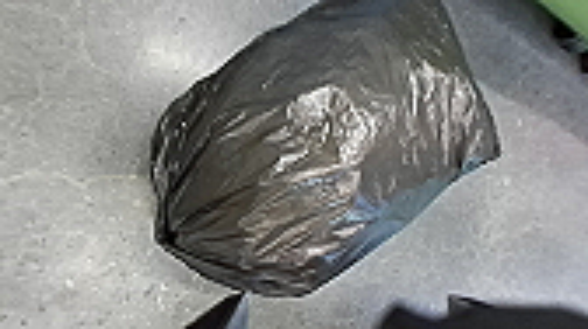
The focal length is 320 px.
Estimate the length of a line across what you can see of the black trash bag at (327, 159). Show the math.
True span ≈ 19.3 cm
Opposite edges: (246, 47), (383, 237)
Apparent span = sqrt((383 - 246)^2 + (237 - 47)^2) = 234 px
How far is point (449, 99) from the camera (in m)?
0.277
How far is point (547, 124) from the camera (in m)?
0.771
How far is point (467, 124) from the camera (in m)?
0.290
